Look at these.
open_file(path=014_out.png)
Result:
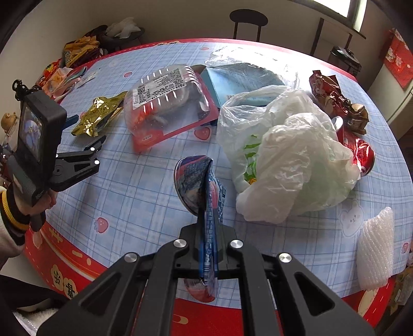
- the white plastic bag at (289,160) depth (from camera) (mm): 119
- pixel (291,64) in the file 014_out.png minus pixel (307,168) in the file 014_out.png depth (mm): 200
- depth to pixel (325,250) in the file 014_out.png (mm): 154
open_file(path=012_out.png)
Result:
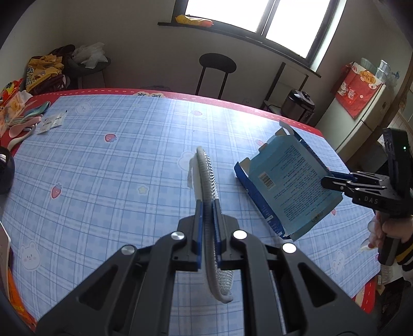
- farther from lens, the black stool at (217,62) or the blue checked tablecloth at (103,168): black stool
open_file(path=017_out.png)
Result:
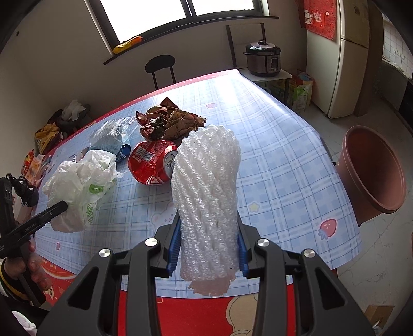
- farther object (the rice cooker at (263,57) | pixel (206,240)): rice cooker at (263,57)
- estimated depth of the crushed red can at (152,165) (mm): 283
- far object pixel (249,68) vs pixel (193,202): pixel (249,68)
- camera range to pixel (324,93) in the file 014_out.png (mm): 204
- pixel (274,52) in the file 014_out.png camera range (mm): 343
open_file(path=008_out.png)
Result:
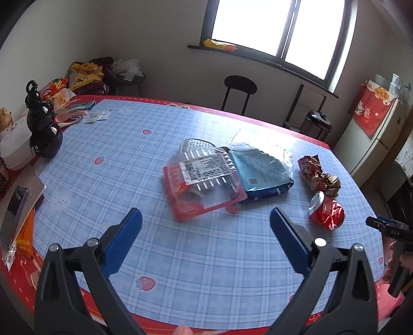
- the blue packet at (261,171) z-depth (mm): 361
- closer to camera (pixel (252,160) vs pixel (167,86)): pixel (252,160)
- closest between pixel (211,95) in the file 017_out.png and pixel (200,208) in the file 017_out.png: pixel (200,208) in the file 017_out.png
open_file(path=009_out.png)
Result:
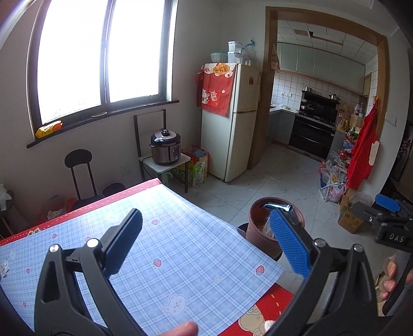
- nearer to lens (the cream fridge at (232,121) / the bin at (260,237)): bin
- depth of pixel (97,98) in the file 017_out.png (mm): 1116
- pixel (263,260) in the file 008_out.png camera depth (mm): 234
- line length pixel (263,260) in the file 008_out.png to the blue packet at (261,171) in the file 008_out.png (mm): 203
